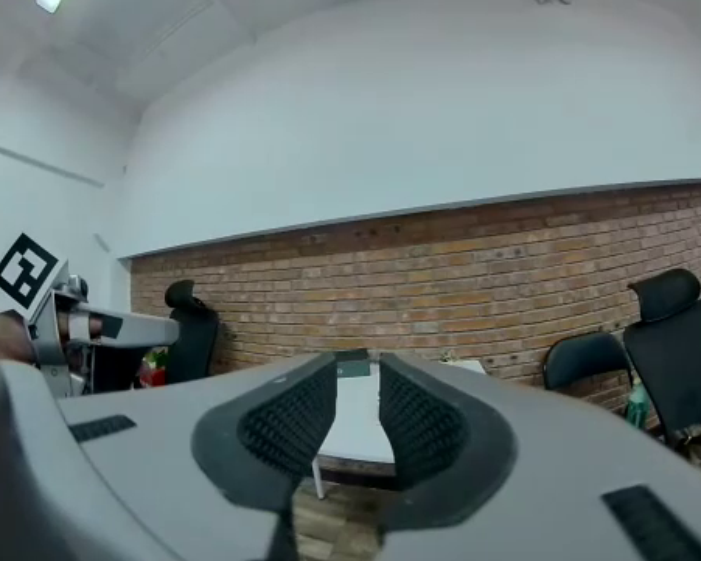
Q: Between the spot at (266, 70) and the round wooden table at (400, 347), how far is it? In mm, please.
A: I can't see the round wooden table here.
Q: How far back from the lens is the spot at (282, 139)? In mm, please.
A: roughly 1086 mm
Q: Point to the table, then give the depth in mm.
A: (361, 432), 632 mm
